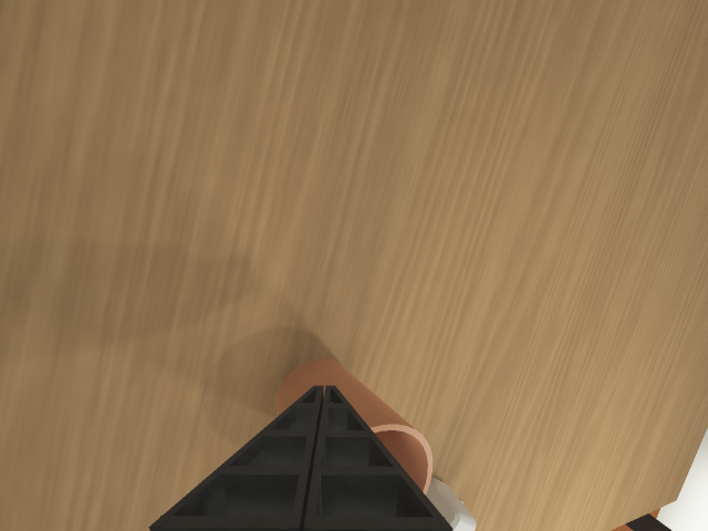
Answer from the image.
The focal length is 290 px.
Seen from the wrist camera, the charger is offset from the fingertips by 9.2 centimeters right.
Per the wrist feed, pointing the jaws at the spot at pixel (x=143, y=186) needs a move up.
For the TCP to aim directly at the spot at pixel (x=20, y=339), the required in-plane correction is 14.0 centimeters left and 0.6 centimeters up.
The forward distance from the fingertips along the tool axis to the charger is 6.2 centimeters.
